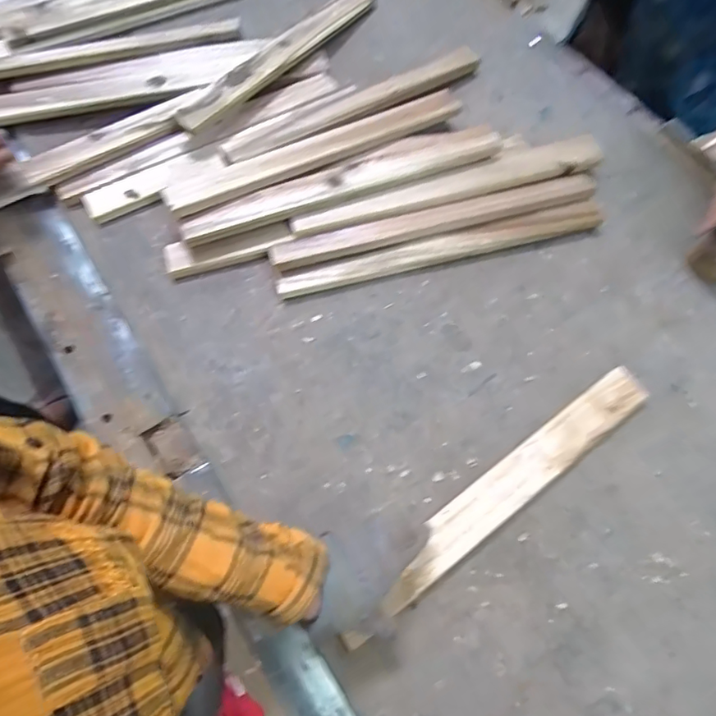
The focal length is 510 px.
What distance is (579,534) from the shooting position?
0.57 metres

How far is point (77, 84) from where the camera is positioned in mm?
780

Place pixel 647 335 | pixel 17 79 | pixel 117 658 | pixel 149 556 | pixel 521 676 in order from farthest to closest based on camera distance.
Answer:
pixel 17 79, pixel 647 335, pixel 521 676, pixel 149 556, pixel 117 658

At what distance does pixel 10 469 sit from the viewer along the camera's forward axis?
29.3 centimetres

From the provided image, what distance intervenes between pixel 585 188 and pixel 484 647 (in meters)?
0.60

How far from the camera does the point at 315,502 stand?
572mm

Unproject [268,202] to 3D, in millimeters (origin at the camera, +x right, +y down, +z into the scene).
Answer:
(-119, -208, 678)

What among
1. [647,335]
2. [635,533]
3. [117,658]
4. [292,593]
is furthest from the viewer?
[647,335]

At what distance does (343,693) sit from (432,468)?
24.3cm

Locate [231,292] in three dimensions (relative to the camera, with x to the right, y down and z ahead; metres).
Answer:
(-0.167, -0.086, 0.669)

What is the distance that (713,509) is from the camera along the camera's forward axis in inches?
22.58

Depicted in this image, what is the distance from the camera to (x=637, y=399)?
608 mm

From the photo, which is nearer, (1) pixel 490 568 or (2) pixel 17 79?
(1) pixel 490 568

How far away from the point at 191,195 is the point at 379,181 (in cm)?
25.1

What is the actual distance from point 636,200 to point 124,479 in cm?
76.5

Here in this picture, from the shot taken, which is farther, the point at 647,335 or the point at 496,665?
the point at 647,335

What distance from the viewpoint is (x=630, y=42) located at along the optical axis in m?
0.86

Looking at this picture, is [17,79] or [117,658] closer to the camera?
[117,658]

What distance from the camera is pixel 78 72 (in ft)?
2.63

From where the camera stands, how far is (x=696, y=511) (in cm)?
57.3

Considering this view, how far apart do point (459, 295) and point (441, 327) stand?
0.05 m

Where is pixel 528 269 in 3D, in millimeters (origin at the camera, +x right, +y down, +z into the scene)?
(233, -121, 691)

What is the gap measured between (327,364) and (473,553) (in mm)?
274
